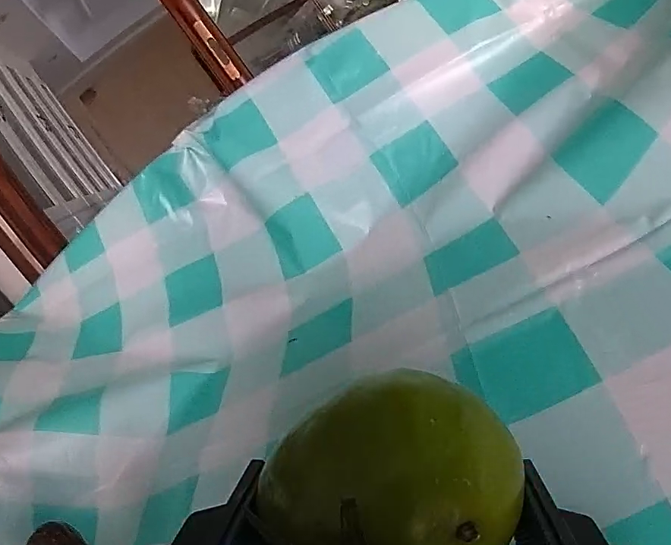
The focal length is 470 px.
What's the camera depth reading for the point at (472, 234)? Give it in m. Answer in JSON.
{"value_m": 0.301}
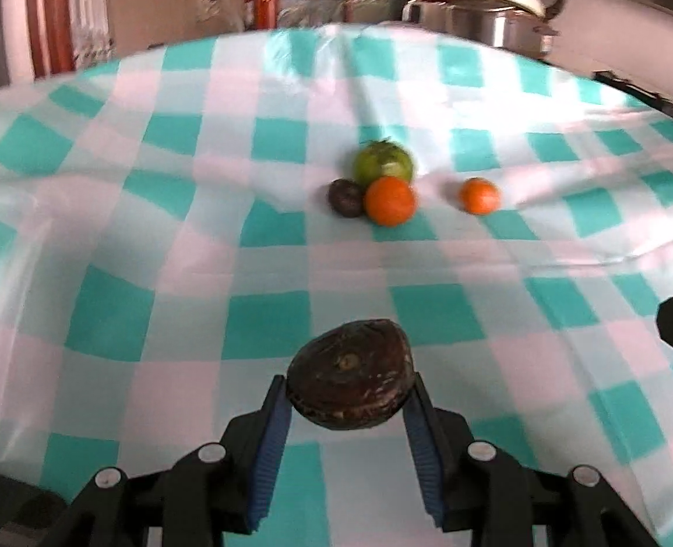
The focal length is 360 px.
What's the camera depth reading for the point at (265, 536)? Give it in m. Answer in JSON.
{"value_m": 0.129}
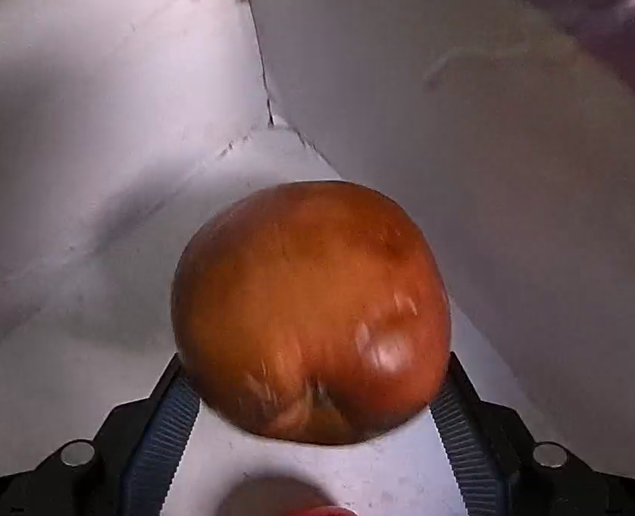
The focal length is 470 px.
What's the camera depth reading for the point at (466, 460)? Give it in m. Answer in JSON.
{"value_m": 0.087}
